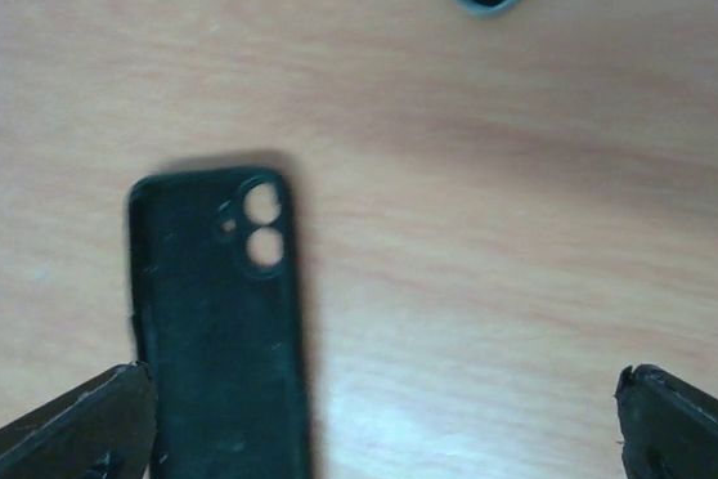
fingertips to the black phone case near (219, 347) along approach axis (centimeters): 9
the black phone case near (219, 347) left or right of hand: left
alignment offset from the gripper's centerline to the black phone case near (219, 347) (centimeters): 7 to the left and 7 down
